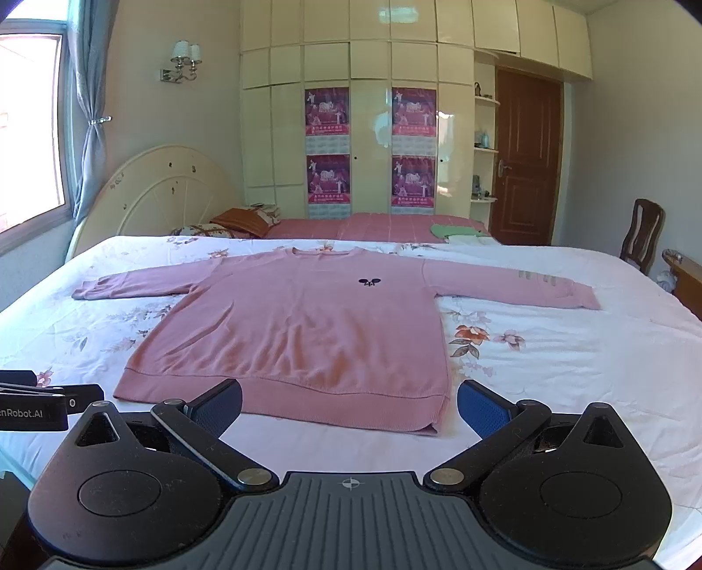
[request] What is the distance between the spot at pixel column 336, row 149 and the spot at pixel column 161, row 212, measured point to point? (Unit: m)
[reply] 1.545
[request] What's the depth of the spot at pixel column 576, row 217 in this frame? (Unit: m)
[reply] 2.745
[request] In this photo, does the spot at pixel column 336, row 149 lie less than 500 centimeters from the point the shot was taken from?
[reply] Yes.
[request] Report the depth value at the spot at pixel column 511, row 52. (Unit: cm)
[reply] 196.4
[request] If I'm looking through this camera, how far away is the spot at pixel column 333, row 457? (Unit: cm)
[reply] 26.9
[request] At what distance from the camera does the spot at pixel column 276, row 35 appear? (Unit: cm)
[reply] 202.9
